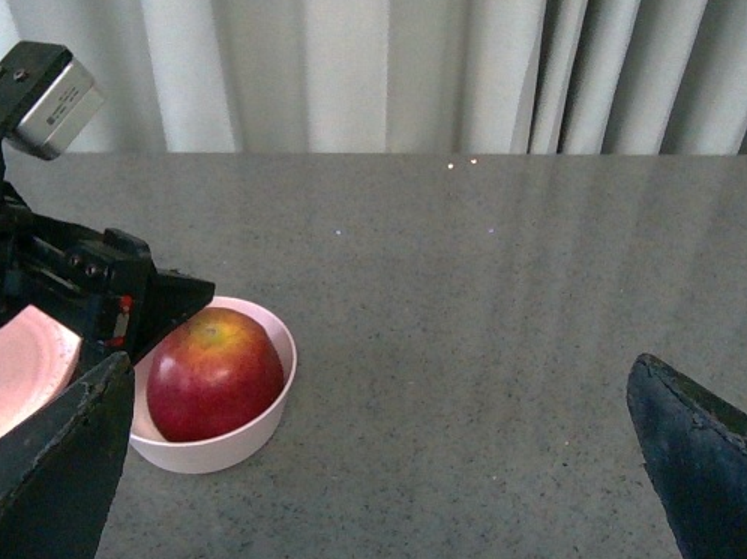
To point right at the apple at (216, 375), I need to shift 73 mm left and 164 mm down.
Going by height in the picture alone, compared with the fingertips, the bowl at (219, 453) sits lower.
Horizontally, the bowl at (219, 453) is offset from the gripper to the left.
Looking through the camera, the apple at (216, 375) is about 332 mm away.
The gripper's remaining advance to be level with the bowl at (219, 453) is 151 mm.
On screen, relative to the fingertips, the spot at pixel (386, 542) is lower.
